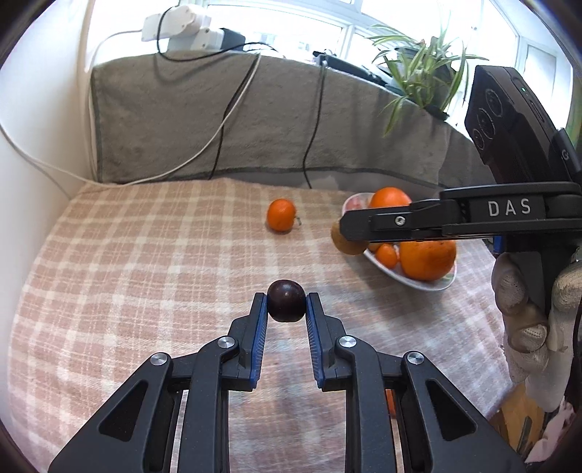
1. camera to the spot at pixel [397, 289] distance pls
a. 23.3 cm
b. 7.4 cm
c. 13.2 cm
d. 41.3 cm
a
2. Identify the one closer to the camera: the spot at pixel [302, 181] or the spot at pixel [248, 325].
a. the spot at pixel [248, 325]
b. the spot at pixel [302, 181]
a
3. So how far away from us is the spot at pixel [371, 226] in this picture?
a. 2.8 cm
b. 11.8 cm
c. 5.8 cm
b
